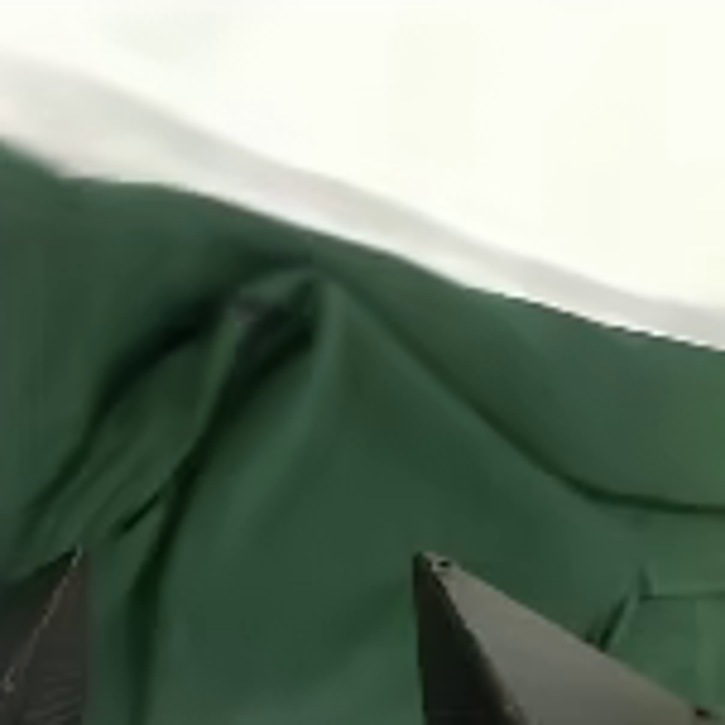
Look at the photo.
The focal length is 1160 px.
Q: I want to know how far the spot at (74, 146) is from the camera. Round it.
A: ~26 centimeters
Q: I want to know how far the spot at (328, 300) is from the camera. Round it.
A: ~31 centimeters
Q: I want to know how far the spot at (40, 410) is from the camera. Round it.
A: ~26 centimeters
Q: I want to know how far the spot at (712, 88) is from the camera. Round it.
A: ~39 centimeters
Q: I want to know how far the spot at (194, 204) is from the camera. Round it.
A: ~28 centimeters
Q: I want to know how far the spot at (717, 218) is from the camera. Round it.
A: ~41 centimeters
